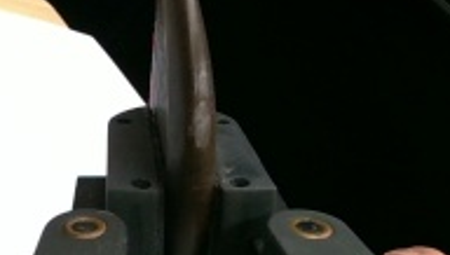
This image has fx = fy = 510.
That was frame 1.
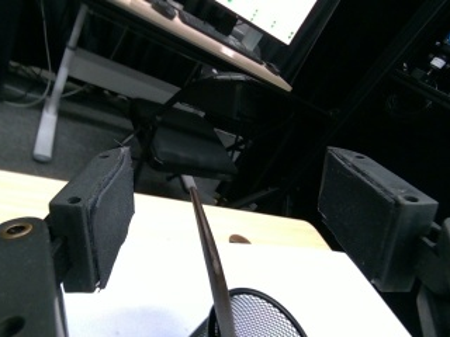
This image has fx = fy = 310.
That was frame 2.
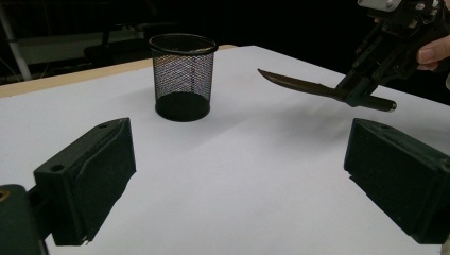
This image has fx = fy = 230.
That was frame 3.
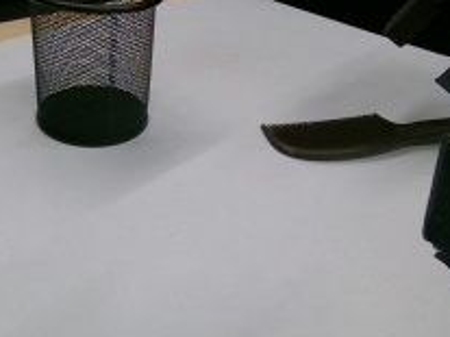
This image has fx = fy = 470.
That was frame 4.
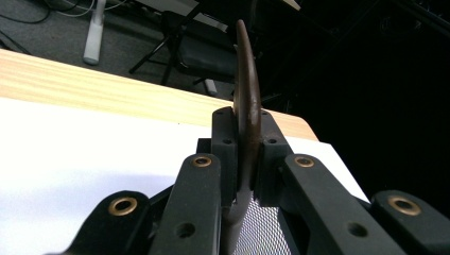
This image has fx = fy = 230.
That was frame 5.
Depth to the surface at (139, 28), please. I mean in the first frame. The surface at (139, 28) appears at a camera distance of 1.380 m.
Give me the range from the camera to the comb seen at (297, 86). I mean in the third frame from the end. Along the camera's viewing axis, the comb seen at (297, 86) is 0.284 m out.
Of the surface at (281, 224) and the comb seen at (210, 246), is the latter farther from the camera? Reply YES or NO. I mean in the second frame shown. NO
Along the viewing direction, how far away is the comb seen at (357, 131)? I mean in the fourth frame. The distance between the lens and the comb seen at (357, 131) is 0.380 m.
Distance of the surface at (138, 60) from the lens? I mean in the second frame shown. From where the picture was taken, the surface at (138, 60) is about 1.653 m away.
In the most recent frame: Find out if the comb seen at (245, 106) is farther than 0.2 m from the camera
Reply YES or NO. NO
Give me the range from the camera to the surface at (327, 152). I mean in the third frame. From where the picture was taken, the surface at (327, 152) is about 0.301 m away.
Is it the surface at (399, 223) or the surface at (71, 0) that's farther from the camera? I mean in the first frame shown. Checking the surface at (399, 223) against the surface at (71, 0), the farther from the camera turns out to be the surface at (71, 0).
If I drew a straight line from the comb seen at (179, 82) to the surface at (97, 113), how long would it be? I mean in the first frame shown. The distance separating the comb seen at (179, 82) and the surface at (97, 113) is roughly 0.450 m.
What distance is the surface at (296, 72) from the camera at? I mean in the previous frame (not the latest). From where the picture was taken, the surface at (296, 72) is about 0.477 m away.
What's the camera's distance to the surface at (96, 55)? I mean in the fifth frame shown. The picture puts the surface at (96, 55) at a depth of 1.196 m.
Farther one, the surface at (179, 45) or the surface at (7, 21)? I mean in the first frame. When the surface at (179, 45) and the surface at (7, 21) are compared by camera distance, the farther is the surface at (7, 21).
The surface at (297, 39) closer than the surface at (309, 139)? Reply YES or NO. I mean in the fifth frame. NO
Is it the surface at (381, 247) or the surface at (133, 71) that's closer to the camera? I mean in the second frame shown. Of the surface at (133, 71) and the surface at (381, 247), the one nearer the lens is the surface at (381, 247).
